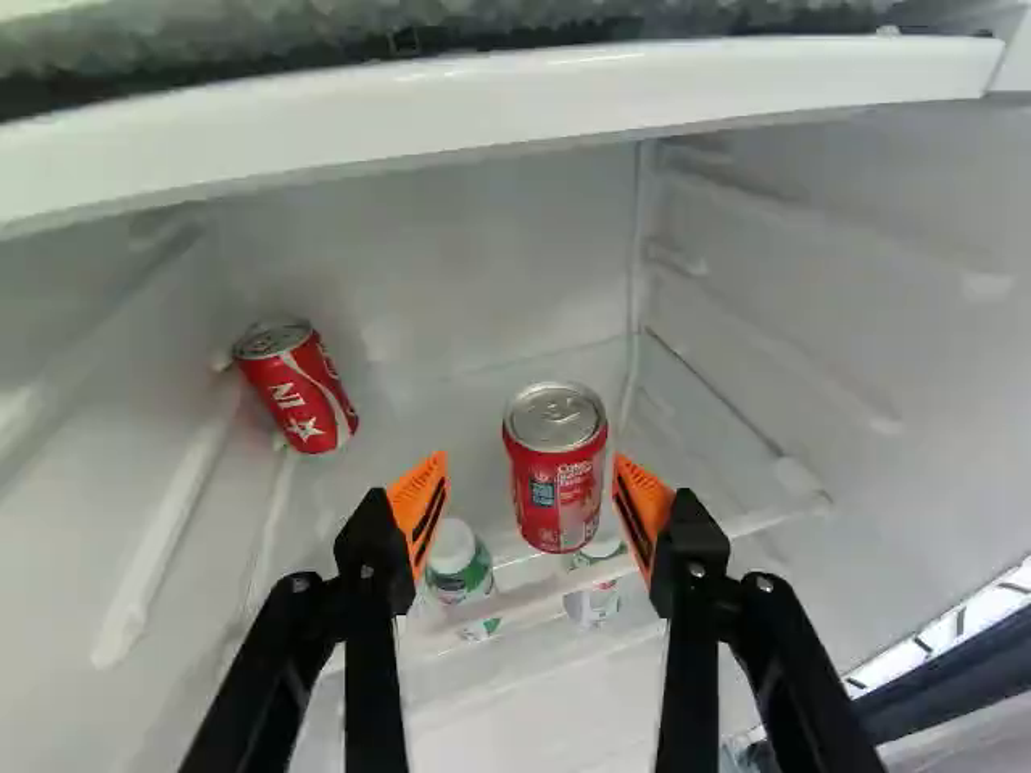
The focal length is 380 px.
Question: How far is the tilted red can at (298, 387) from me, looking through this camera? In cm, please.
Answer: 28.8 centimeters.

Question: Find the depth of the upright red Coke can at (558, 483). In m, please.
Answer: 0.200 meters.

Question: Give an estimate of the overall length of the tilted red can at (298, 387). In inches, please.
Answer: 4.4 inches.

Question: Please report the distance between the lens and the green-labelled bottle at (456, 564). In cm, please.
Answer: 29.5 centimeters.

